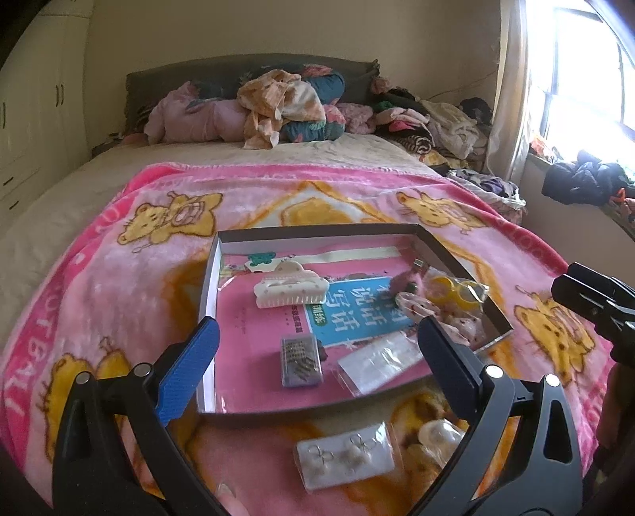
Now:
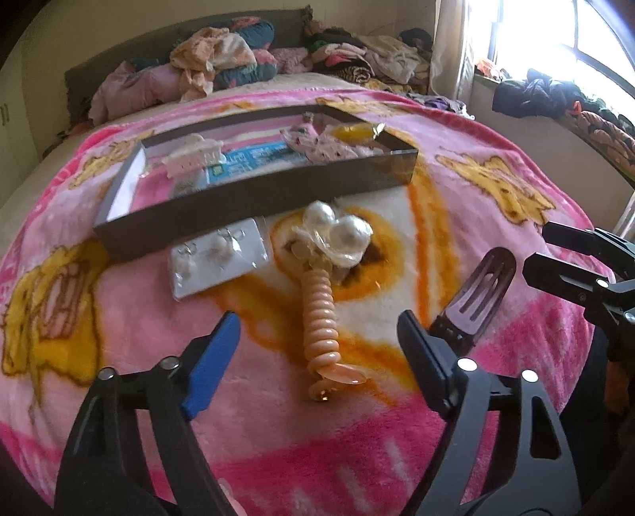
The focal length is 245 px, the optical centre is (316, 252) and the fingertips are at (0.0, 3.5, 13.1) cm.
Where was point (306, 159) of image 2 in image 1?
[413, 326]
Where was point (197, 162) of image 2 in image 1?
[296, 300]
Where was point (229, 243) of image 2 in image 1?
[363, 452]
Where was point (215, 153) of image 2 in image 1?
[319, 296]
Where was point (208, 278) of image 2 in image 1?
[340, 477]
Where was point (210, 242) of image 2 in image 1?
[342, 447]
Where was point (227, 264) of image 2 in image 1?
[359, 467]
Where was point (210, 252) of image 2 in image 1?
[342, 455]
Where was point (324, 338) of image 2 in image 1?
out of view
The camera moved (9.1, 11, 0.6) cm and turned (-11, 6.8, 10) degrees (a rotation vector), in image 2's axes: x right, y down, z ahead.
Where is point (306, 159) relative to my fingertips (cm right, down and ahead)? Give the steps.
Match in image 1: (413, 326)
Lens distortion: too large to triangulate
Depth ≈ 21.8 cm
Right of the camera ≈ -1.0 cm
Down from the camera ≈ -8.7 cm
Offset = (right, down, depth) - fingertips = (-1.0, -8.7, 21.8) - (0.0, 3.5, 13.1) = (-1.0, -12.2, 8.7) cm
Between the fingers? no
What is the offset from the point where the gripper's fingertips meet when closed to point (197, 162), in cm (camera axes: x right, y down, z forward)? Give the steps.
Match in image 1: (296, 300)
Lens distortion: too large to triangulate
Depth ≈ 24.2 cm
Right of the camera ≈ -13.7 cm
Down from the camera ≈ -10.3 cm
Offset = (right, down, depth) - fingertips = (-13.7, -10.3, 24.2) - (0.0, 3.5, 13.1) = (-13.7, -13.8, 11.1) cm
Between the fingers? no
